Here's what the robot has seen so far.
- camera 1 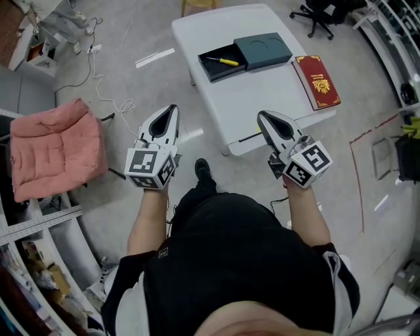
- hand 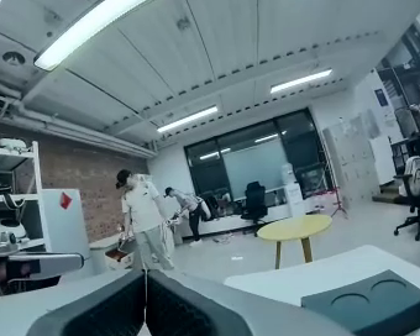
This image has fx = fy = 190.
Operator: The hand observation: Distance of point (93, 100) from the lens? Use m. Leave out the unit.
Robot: 2.48
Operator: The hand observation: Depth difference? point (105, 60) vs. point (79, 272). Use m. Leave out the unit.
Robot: 0.33
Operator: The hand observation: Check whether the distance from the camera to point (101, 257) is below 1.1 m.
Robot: No.
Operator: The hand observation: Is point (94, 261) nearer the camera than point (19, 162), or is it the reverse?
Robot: point (19, 162)
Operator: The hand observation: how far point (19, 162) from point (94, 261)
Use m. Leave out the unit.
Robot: 1.66
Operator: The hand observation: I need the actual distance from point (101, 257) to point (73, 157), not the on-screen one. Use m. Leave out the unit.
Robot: 1.78
